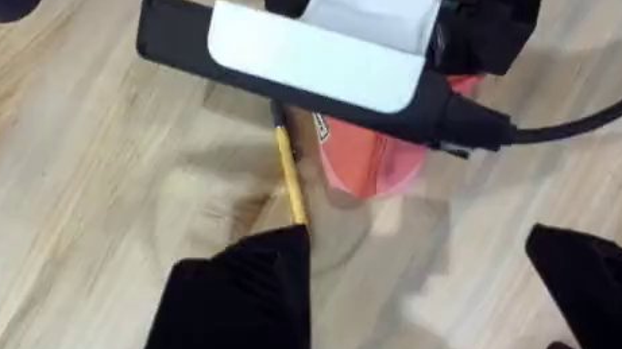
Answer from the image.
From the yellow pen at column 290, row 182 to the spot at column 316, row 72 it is 245 mm.
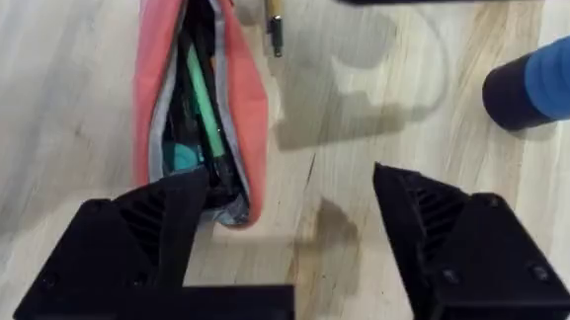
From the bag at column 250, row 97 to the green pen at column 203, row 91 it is 48 mm.
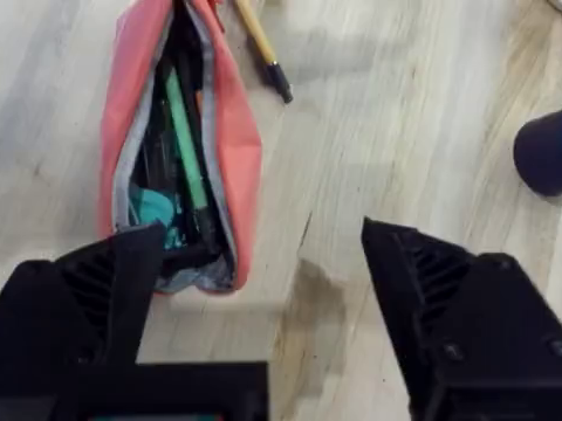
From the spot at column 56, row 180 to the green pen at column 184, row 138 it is 104 mm.
